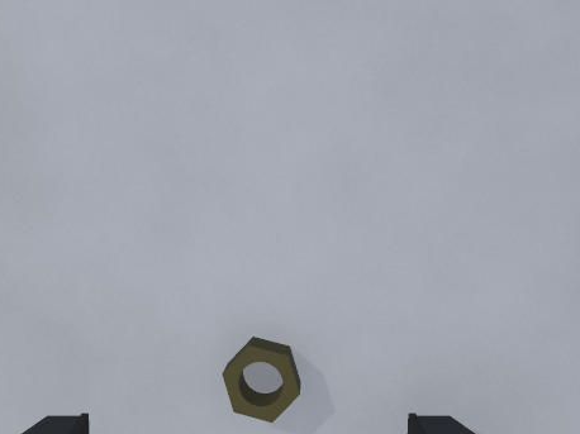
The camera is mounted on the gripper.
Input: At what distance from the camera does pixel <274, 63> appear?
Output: 5.5 in
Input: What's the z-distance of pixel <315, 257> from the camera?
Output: 5.6 in
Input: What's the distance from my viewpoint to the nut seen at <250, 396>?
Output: 5.5 in
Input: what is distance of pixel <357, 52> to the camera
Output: 5.5 in
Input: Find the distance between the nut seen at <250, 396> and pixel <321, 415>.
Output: 0.7 in
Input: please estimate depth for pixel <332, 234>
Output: 5.6 in
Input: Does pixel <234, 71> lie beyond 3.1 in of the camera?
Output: Yes
